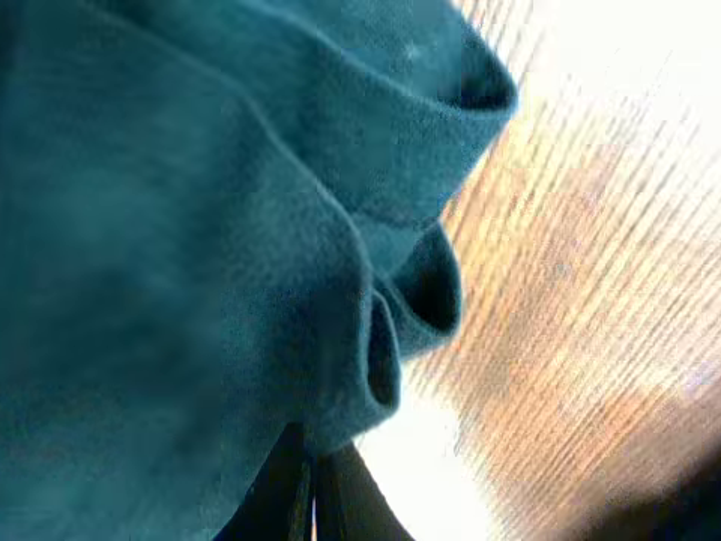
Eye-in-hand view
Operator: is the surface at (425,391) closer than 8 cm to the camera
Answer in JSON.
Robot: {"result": false}
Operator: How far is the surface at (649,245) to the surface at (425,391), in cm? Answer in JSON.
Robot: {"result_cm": 6.0}
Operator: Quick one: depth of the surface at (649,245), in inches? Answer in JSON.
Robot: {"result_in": 4.1}
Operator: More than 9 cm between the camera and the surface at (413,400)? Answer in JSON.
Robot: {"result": true}
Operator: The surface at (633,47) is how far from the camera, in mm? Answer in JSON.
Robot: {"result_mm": 84}
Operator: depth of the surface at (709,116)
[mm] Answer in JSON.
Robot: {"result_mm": 90}
